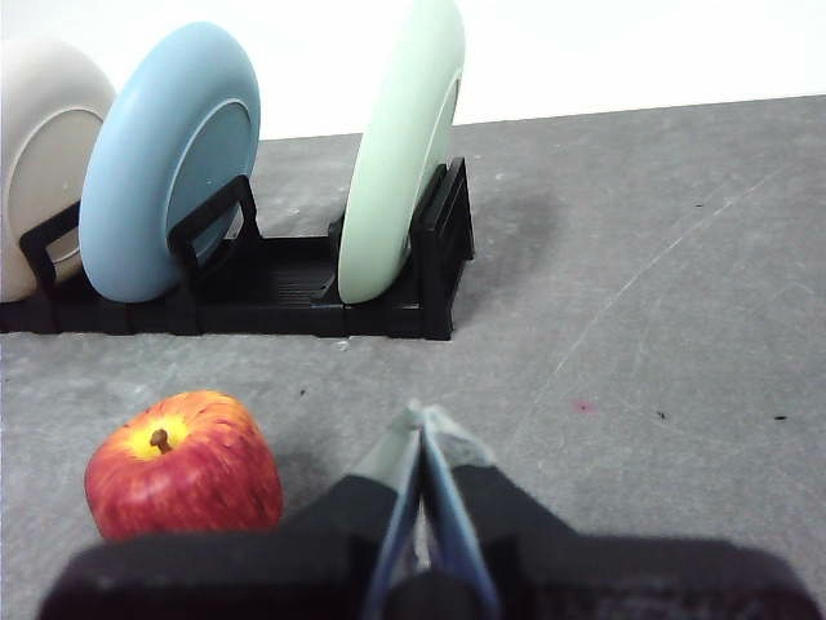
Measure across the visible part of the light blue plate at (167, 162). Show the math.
Actual span ≈ 18.8 cm
Edges: (116, 301), (224, 30)
Span in pixels = sqrt((224 - 116)^2 + (301 - 30)^2) = 292 px
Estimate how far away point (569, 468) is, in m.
0.270
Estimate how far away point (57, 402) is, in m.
0.365
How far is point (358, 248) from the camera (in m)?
0.306
